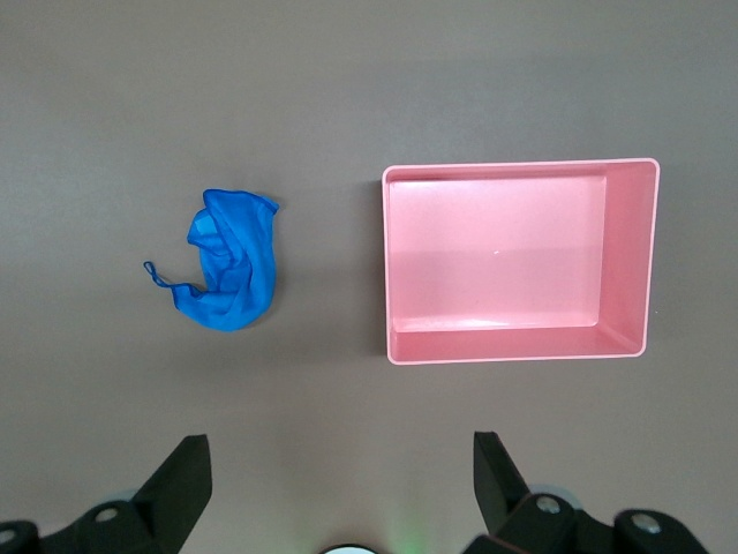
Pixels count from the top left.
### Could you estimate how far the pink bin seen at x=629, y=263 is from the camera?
~56.9 cm

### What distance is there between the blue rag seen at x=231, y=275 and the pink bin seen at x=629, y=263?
~52.8 cm

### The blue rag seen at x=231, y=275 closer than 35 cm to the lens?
no

